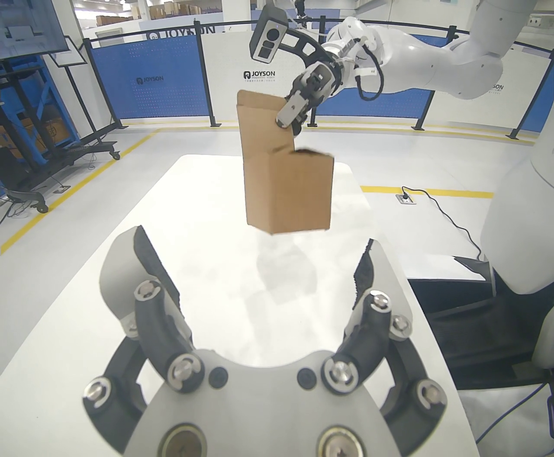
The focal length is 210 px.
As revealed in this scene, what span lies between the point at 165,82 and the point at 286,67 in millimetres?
1635

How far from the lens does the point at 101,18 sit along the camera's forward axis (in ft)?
9.048

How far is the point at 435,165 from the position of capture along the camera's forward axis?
2.026 meters

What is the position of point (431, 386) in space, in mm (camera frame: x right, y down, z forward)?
(56, 52, 64)

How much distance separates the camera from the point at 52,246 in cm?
127.0

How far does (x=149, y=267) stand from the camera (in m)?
0.088

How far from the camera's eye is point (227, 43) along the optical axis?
2370 mm

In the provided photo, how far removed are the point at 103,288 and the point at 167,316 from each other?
0.030 metres

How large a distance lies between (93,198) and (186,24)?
2.541 metres

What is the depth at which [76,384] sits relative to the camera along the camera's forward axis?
0.232 meters

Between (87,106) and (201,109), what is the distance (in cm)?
148.0

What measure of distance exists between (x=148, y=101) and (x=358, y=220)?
11.799 ft

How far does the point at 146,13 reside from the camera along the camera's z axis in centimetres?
293.8

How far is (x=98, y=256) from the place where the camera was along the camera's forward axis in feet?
1.271

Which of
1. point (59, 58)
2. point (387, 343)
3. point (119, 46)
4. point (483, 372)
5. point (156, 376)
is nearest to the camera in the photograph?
point (387, 343)

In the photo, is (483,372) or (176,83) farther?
(176,83)

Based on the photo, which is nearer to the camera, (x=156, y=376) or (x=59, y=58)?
(x=156, y=376)

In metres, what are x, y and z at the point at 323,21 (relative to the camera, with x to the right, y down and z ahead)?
(0.652, -2.356, 2.163)

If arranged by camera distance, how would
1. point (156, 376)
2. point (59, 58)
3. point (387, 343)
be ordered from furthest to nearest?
point (59, 58) > point (156, 376) > point (387, 343)

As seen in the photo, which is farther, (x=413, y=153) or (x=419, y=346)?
(x=413, y=153)

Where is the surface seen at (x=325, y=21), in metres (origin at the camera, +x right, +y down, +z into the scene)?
(0.682, -2.363, 2.162)

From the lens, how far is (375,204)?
1569 millimetres

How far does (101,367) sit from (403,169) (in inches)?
95.83
